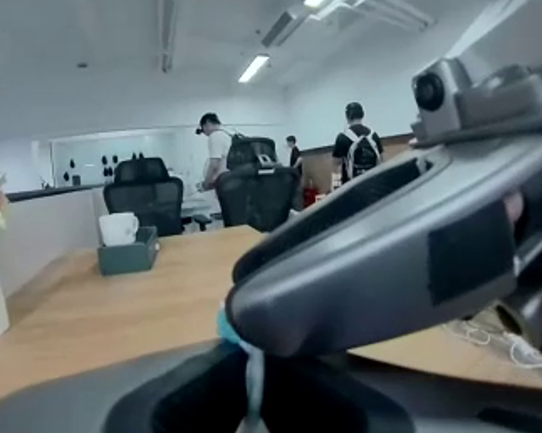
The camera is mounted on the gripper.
<question>Tell me which of point (306, 361) and point (346, 98) sits nearer to the lens.</question>
<answer>point (306, 361)</answer>
<question>is point (72, 197) behind point (227, 27) depth-wise</question>
<answer>No.</answer>
<question>I'm wondering how far point (448, 353) is from point (346, 98). Answer in cm. A rough figure will do. Just the number.</question>
<answer>450</answer>
<question>In this picture, how far from the camera is point (183, 150)? Answer in cm. A rough figure will do. Just the number.</question>
<answer>484</answer>
<question>Which is more close to camera, point (64, 230) or point (448, 353)?</question>
<answer>point (448, 353)</answer>
